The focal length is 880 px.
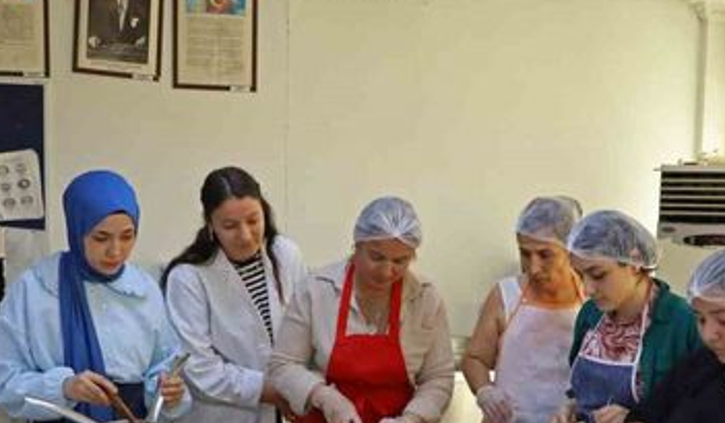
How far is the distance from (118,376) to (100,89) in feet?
6.15

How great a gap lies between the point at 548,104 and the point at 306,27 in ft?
3.72

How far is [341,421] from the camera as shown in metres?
2.09

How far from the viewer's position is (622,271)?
1985 millimetres

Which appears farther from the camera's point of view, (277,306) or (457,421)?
(457,421)

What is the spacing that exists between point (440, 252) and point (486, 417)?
5.16ft

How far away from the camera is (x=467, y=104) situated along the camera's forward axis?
3.95 metres

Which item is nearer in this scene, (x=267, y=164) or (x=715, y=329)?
(x=715, y=329)

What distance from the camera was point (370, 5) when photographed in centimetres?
385

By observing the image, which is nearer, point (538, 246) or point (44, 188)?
point (538, 246)

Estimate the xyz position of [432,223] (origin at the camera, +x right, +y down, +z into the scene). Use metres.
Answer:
(0.31, 0.06, 3.91)

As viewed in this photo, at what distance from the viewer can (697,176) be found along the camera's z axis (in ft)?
11.9

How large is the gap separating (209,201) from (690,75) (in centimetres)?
258

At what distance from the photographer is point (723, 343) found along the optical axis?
1.63 meters

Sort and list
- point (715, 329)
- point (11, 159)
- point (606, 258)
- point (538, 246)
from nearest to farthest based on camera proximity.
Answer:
point (715, 329)
point (606, 258)
point (538, 246)
point (11, 159)

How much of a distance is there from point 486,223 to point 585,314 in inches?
70.8

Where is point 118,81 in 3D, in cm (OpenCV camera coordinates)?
(-98, -52, 371)

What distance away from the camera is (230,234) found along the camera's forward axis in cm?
265

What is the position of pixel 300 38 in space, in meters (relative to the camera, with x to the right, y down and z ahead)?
(-0.25, -0.72, 3.81)

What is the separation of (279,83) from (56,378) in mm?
2070

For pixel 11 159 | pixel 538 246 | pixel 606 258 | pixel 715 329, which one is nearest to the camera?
pixel 715 329

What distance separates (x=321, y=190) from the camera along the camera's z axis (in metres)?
3.83

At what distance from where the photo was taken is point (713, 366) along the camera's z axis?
174 centimetres
